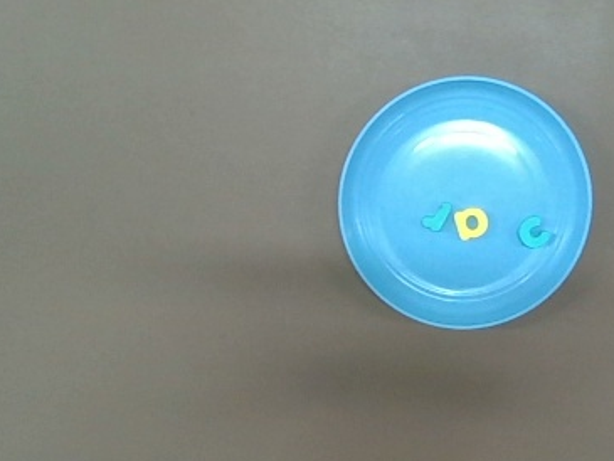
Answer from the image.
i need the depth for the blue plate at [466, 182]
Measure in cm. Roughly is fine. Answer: Approximately 53 centimetres.
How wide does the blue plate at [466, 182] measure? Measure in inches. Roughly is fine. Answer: Approximately 8 inches.
